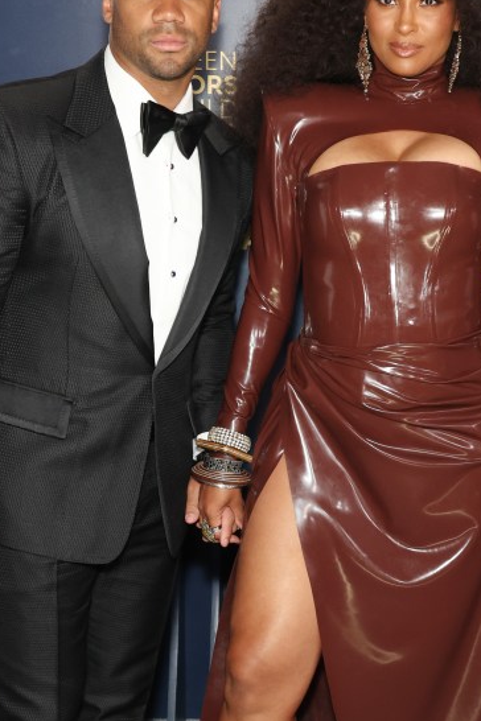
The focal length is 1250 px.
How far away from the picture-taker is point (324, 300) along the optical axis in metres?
2.36

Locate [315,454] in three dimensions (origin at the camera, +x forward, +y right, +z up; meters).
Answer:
(2.31, 0.14, -0.18)

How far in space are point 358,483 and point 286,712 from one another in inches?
17.8

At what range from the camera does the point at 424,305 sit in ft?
7.54

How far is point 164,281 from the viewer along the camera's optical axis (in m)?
2.31

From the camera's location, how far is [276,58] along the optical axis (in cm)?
257

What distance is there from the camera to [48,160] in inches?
84.8

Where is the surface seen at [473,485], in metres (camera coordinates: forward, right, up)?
(2.30, 0.43, -0.23)

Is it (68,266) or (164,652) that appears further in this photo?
(164,652)

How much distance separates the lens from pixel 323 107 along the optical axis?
2434mm

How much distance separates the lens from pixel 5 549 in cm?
224

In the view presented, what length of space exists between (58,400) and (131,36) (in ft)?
2.16

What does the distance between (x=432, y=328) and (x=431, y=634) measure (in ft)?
1.88

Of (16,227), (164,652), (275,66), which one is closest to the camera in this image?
(16,227)

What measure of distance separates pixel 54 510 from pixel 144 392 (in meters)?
0.26

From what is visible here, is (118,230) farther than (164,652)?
No

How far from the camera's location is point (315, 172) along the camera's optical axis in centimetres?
237

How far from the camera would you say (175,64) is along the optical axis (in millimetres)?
2251

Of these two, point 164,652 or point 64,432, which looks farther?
point 164,652

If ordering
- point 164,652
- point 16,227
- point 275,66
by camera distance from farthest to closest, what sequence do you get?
point 164,652 > point 275,66 > point 16,227

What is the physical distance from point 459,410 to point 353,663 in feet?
1.68

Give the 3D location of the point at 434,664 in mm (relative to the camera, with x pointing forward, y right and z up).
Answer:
(2301, 364, -573)

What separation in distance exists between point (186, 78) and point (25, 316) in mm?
527
